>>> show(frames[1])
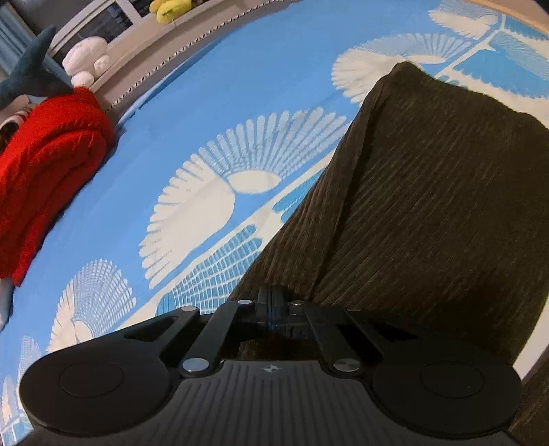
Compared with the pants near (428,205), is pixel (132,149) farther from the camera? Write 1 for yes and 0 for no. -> 1
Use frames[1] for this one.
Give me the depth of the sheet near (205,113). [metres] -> ~0.38 metres
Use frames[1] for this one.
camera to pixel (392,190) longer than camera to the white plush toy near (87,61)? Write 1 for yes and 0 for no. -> 0
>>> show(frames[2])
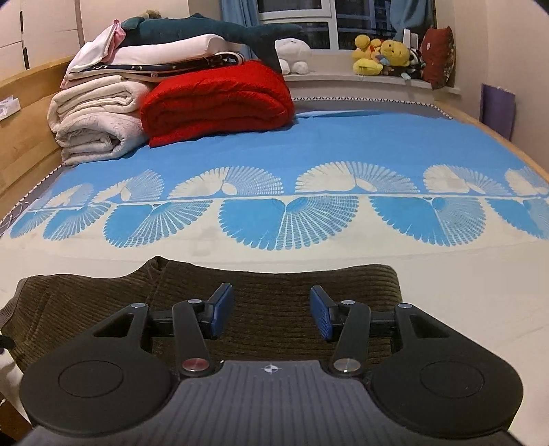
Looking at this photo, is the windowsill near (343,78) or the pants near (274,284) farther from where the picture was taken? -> the windowsill
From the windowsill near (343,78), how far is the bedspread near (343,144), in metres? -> ~0.71 metres
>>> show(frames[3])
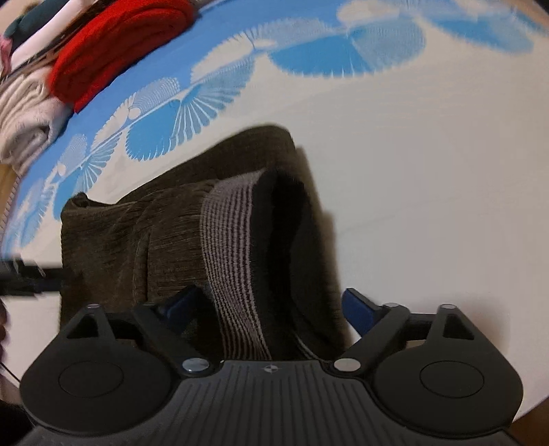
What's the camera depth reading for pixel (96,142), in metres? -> ~0.49 metres
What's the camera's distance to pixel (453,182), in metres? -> ~0.19 metres
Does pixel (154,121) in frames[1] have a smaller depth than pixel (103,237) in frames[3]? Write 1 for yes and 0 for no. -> 0
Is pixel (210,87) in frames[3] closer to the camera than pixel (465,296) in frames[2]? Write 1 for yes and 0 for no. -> 0
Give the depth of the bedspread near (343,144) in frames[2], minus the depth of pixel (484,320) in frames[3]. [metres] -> 0.59 metres
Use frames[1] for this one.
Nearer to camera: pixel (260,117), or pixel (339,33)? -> pixel (260,117)
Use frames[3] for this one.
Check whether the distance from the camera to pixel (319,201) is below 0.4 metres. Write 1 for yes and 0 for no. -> 1
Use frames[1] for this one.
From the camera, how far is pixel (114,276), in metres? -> ~0.28 metres
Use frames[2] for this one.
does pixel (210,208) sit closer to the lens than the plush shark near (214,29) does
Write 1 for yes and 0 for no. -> 1
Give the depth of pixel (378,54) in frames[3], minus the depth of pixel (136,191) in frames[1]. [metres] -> -0.07 metres
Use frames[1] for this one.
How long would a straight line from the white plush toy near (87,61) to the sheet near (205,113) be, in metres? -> ~0.87 metres
